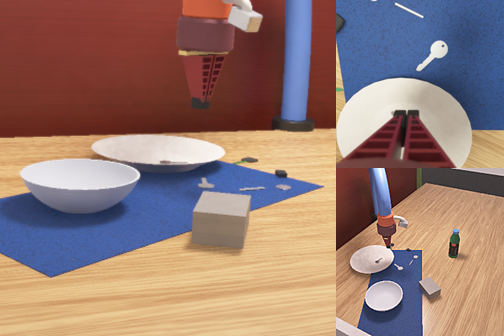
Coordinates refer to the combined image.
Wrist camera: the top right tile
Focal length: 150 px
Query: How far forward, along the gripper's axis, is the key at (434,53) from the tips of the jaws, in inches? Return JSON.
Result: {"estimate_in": 3.9}
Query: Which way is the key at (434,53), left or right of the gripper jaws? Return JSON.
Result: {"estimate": "right"}
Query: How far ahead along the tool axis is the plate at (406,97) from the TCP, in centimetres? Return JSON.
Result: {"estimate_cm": 9.6}
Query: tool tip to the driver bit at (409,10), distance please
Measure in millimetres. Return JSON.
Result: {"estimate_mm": 143}
